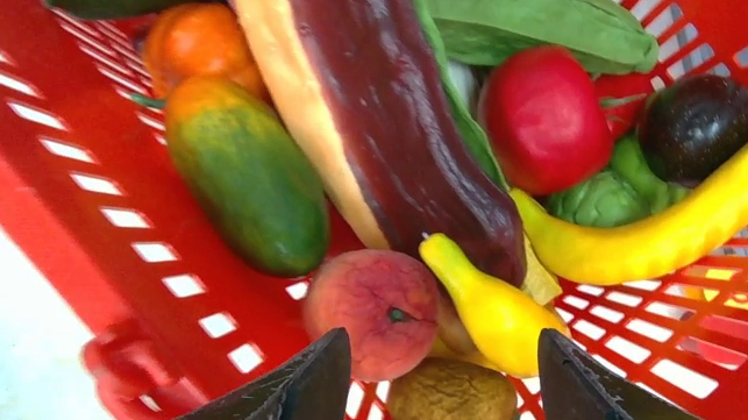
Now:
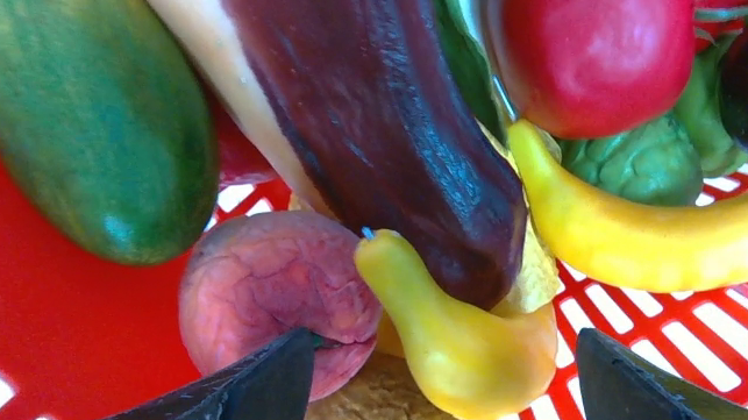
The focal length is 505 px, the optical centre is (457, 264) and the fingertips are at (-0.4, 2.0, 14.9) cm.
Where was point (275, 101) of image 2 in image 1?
[360, 180]
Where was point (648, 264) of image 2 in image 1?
[619, 261]
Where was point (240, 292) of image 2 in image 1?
[349, 277]
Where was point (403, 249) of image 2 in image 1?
[448, 242]
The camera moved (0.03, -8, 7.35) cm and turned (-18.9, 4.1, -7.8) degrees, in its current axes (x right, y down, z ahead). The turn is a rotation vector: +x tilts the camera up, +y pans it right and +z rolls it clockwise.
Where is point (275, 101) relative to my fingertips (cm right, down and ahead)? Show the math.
In image 1: (360, 180)
Lens distortion: small
With the camera's turn undone = (360, 180) rotated by (18.9, -4.1, 7.8) degrees = (333, -29)
Shift in y = -29 − 101 = -130 px
Pixels from centre = -29 − 264 = -293 px
Depth = (focal length × move down − pixels from centre × move ahead) / shift = (505 × (-8) − (-293) × 7.35) / (-130) = (-4040 − (-2153.55)) / (-130) = -1886.45 / (-130) = 14.5 cm
Right of the camera = (x − centre x) × depth / focal length = (275 − 457) × 14.5 / 505 = -5.2 cm
Down from the camera = (y − centre y) × depth / focal length = (101 − 264) × 14.5 / 505 = -4.7 cm
From the fingertips = (right, down, depth) − fingertips = (-5.2, -4.7, 14.5) − (-0.4, 2.0, 14.9) = (-4.8, -6.7, -0.4) cm
Between the fingers? no
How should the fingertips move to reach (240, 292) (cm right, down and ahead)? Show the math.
In image 1: (349, 277)
Lens distortion: small
With the camera's turn undone = (349, 277) rotated by (18.9, -4.1, 7.8) degrees = (315, 86)
Shift in y = 86 − 292 = -206 px
Pixels from centre = 86 − 264 = -178 px
Depth = (focal length × move down − pixels from centre × move ahead) / shift = (505 × (-8) − (-178) × 7.35) / (-206) = (-4040 − (-1308.3)) / (-206) = -2731.7 / (-206) = 13.3 cm
Right of the camera = (x − centre x) × depth / focal length = (240 − 457) × 13.3 / 505 = -5.7 cm
Down from the camera = (y − centre y) × depth / focal length = (292 − 264) × 13.3 / 505 = 0.7 cm
From the fingertips = (right, down, depth) − fingertips = (-5.7, 0.7, 13.3) − (-0.4, 2.0, 14.9) = (-5.3, -1.3, -1.6) cm
Between the fingers? no
